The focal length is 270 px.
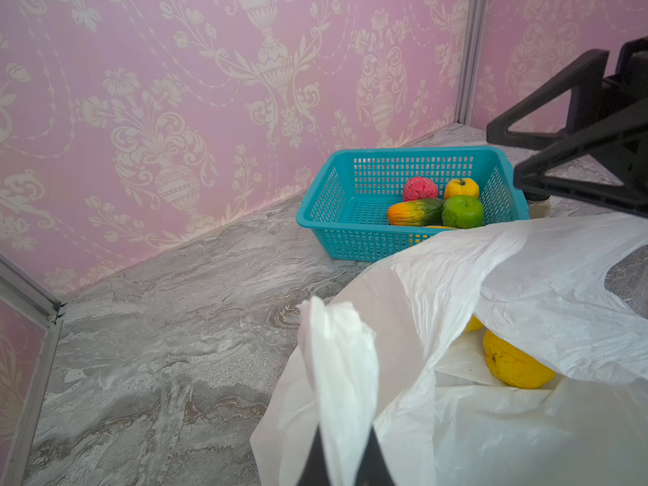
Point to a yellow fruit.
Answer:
(511, 361)

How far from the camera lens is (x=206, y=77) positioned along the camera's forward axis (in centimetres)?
54.7

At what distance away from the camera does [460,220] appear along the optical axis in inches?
17.63

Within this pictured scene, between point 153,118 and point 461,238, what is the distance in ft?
1.944

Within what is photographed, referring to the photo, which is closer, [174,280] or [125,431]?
[125,431]

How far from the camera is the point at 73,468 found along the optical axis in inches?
14.17

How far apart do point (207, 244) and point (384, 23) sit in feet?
2.129

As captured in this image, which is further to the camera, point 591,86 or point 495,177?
point 495,177

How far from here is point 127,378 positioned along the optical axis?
434mm

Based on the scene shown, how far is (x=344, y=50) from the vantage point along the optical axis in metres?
0.635

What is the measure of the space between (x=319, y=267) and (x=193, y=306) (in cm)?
23.3

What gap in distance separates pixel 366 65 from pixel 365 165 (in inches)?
10.41

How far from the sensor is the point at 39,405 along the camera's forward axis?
17.12 inches

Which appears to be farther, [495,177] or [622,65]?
[495,177]

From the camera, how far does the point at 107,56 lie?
476 mm

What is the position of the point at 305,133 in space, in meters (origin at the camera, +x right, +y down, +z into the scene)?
(-0.043, -0.259, 0.693)

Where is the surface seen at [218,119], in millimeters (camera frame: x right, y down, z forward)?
(-220, -243, 591)

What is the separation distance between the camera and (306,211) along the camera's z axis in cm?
47.8
